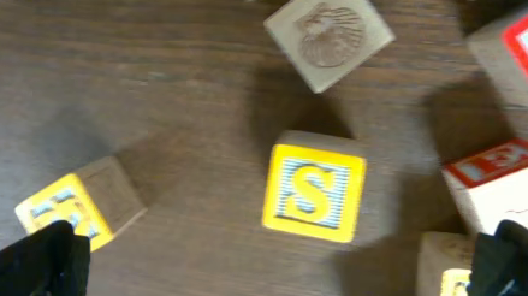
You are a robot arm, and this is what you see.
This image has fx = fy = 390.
<question>How far ahead, along the approach direction, is the yellow block at (315, 176) from the gripper fingers? Tell me briefly.</question>
<answer>The yellow block at (315, 176): 3.9 centimeters.</answer>
<question>In order to align with the yellow block at (315, 176), should the arm translate left or right? Tell me briefly.</question>
<answer>right</answer>
